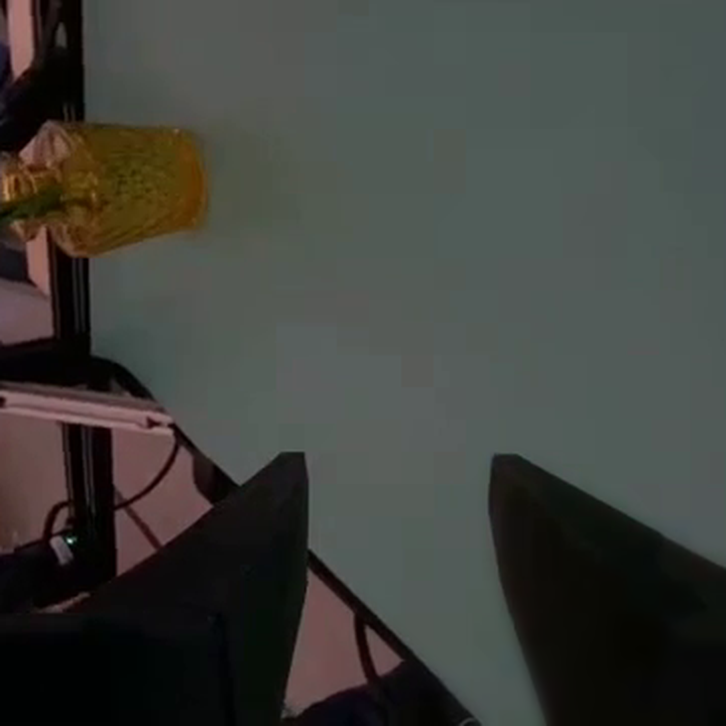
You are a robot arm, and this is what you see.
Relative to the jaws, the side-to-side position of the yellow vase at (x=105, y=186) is 0.132 m left.
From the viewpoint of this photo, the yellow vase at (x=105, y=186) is 0.334 m away.
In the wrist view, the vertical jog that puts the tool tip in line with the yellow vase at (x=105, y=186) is 0.024 m up.
